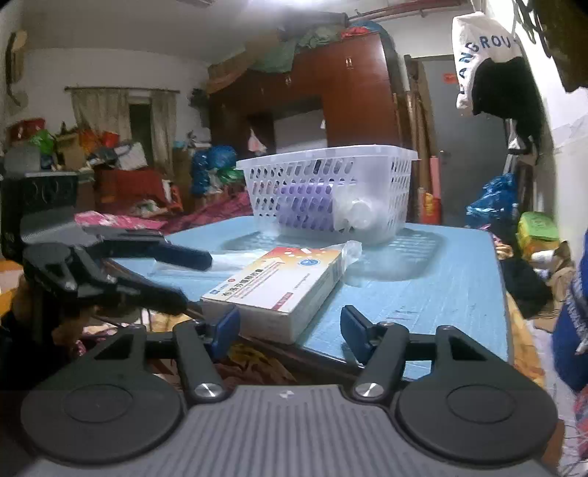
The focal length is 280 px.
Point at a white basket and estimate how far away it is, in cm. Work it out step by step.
Location: (305, 192)
Opposite edges: (327, 148), (327, 238)
Size in pixels = 238 - 148 = 90 px
Physical size ≈ 12.5 cm
Distance = focal length · physical size / size in pixels = 280 · 12.5 / 90 = 38.9 cm
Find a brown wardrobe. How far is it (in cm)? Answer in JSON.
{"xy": [341, 78], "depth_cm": 242.9}
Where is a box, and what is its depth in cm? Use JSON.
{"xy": [278, 294], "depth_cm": 16.6}
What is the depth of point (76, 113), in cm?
248.3
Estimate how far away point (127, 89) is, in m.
2.990
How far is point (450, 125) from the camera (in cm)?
216.7
